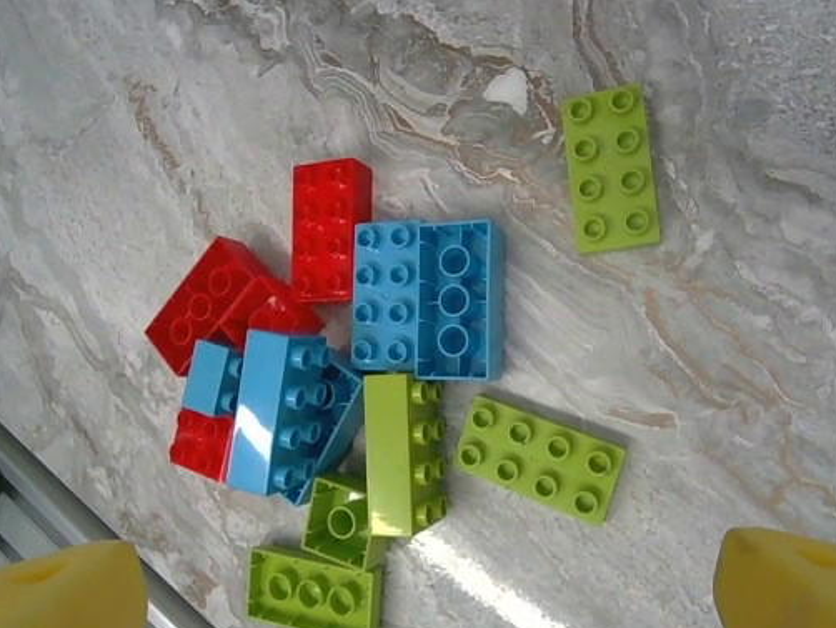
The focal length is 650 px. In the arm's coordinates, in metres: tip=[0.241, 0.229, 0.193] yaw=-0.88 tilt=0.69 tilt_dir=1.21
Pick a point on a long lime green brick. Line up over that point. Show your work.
Long lime green brick: pixel (550, 463)
Where the gripper would land: (595, 466)
Gap right in the image ≈ -0.018 m
Gap up in the image ≈ 0.000 m
Image right, in the arm's axes = (cos(yaw), sin(yaw)) = (cos(-0.88), sin(-0.88)) = (0.637, -0.771)
Image up, in the arm's axes = (-sin(yaw), cos(yaw)) = (0.771, 0.637)
Move = gap right × image right + gap up × image up = -0.018 × (0.637, -0.771) + 0.000 × (0.771, 0.637) = (-0.011, 0.014) m
Goal = tip + move = (0.241, 0.229) + (-0.011, 0.014) = (0.230, 0.243) m
Length of the move = √((-0.011)² + 0.014²) = 0.018 m
Lined up already (within 0.02 m)? 0.018 < 0.02, so yes
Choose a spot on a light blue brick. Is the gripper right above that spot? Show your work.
Light blue brick: pixel (210, 393)
Where the gripper would land: (595, 466)
Gap right in the image ≈ -0.164 m
Gap up in the image ≈ 0.032 m
Image right, in the arm's axes = (cos(yaw), sin(yaw)) = (cos(-0.88), sin(-0.88)) = (0.637, -0.771)
Image up, in the arm's axes = (-sin(yaw), cos(yaw)) = (0.771, 0.637)
Move = gap right × image right + gap up × image up = -0.164 × (0.637, -0.771) + 0.032 × (0.771, 0.637) = (-0.080, 0.147) m
Goal = tip + move = (0.241, 0.229) + (-0.080, 0.147) = (0.161, 0.376) m
Length of the move = √((-0.080)² + 0.147²) = 0.167 m
Lined up (within 0.02 m)? 0.167 ≥ 0.02, so no
